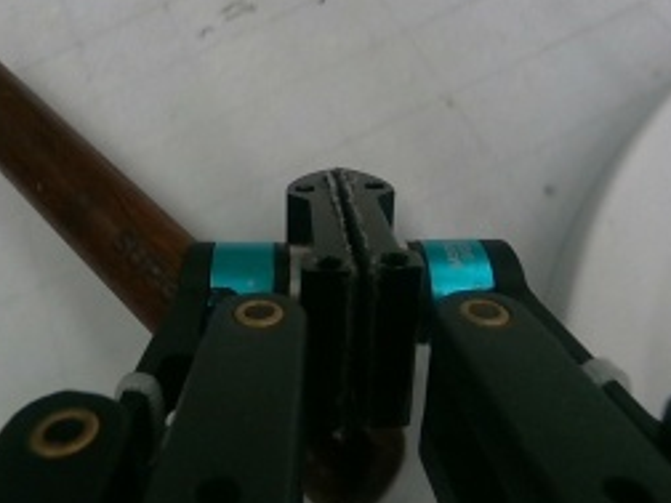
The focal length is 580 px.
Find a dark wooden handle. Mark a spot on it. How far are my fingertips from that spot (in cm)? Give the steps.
Where the fingertips would meet: at (320, 242), depth ≈ 11.2 cm
Dark wooden handle: at (107, 219), depth ≈ 11.3 cm
Ahead = object depth − fingertip depth = 11.3 − 11.2 = 0.1 cm
Right of the fingertips ≈ -4.1 cm
Down from the fingertips ≈ -0.4 cm
Distance = √(ahead² + right² + down²) = √(0.1² + (-4.1)² + (-0.4)²) = 4.1 cm
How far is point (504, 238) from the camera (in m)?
0.109
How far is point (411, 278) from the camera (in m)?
0.074
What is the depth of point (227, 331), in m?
0.065
